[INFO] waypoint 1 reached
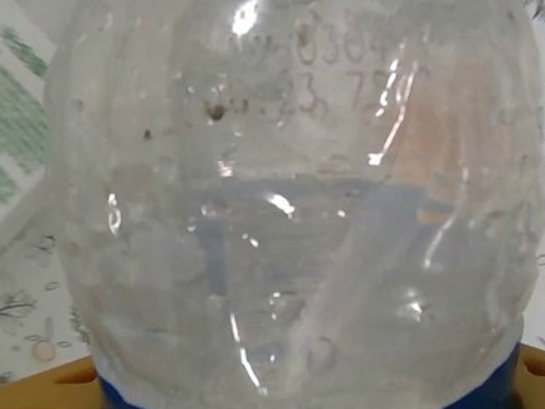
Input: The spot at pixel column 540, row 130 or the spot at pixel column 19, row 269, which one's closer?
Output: the spot at pixel column 540, row 130
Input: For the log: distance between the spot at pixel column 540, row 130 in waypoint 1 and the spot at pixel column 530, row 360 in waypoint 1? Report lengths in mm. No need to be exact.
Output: ~117 millimeters
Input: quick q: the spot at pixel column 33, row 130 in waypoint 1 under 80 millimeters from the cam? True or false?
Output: false
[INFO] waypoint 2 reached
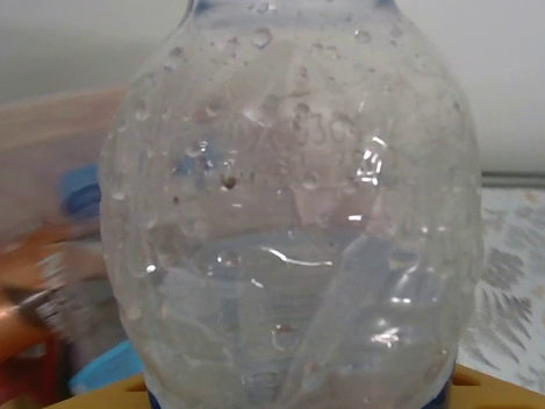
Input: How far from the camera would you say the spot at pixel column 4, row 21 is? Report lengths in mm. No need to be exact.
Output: ~432 millimeters
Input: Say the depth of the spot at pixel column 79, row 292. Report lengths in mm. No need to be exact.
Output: ~246 millimeters
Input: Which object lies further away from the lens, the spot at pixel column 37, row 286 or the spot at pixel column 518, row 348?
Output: the spot at pixel column 518, row 348
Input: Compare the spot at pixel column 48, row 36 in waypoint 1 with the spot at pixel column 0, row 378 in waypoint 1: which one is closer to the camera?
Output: the spot at pixel column 48, row 36 in waypoint 1
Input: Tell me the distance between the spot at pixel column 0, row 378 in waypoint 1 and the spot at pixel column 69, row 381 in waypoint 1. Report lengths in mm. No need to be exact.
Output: ~186 millimeters
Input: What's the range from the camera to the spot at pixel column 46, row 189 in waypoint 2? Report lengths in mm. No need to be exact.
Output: ~264 millimeters
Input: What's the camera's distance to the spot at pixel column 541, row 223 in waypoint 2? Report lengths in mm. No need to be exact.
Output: ~621 millimeters
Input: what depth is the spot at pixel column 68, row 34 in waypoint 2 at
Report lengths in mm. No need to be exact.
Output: ~448 millimeters
